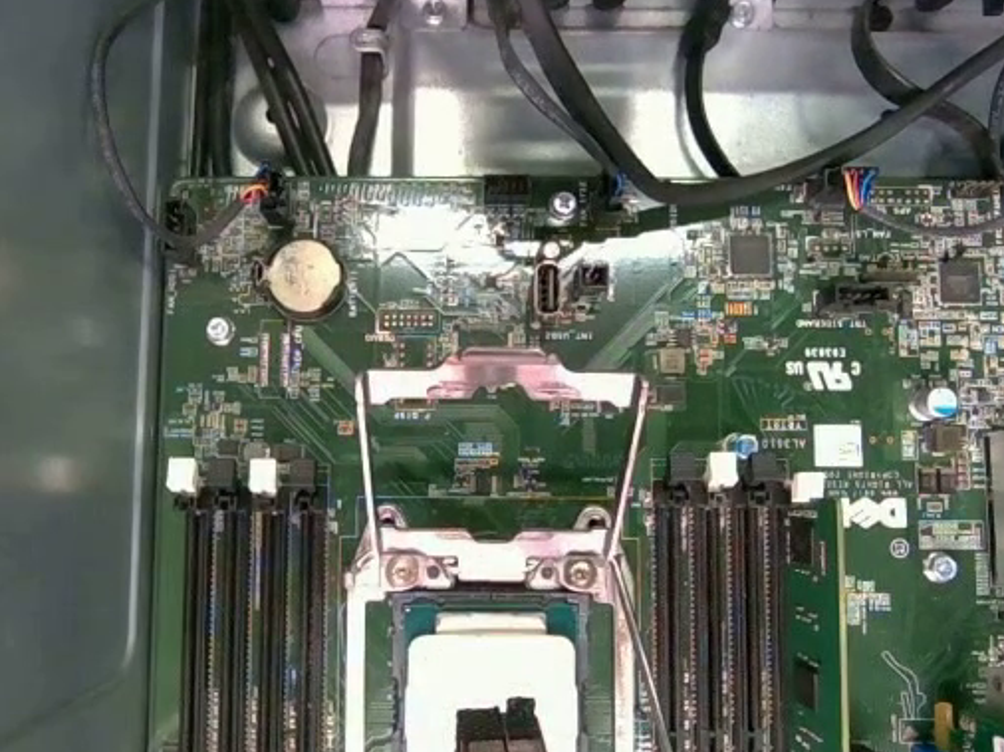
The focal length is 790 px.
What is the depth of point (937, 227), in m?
0.217
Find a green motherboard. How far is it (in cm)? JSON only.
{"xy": [818, 368], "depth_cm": 21.5}
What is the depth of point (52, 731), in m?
0.165
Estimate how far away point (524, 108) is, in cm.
23.6
